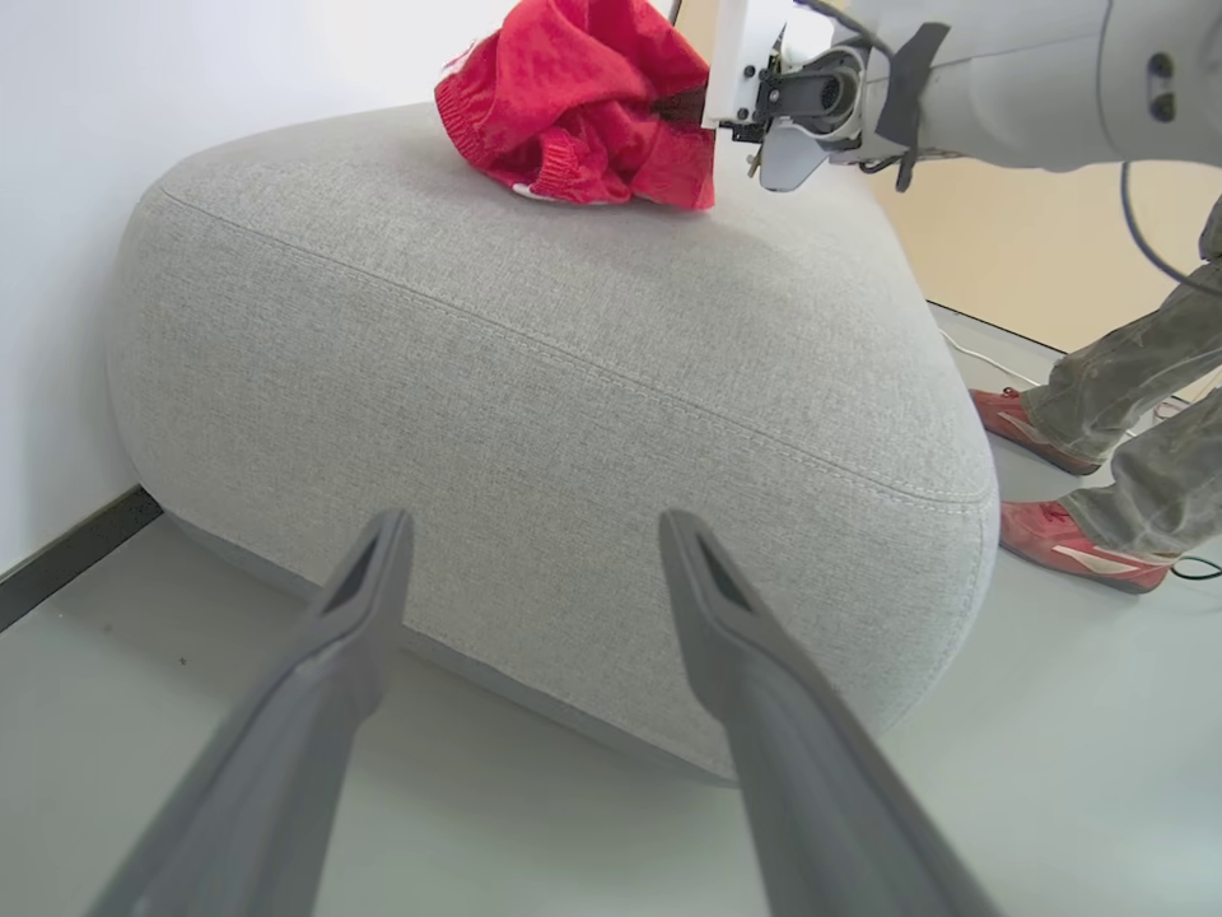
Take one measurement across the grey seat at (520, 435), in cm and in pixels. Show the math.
Physical size ≈ 52.9 cm
Edge pixels: (111, 383), (996, 497)
Size in pixels = √((996 − 111)² + (497 − 383)²) = 892 px
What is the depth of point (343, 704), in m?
0.078
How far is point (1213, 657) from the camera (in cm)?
81.3
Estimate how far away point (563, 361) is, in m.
0.315
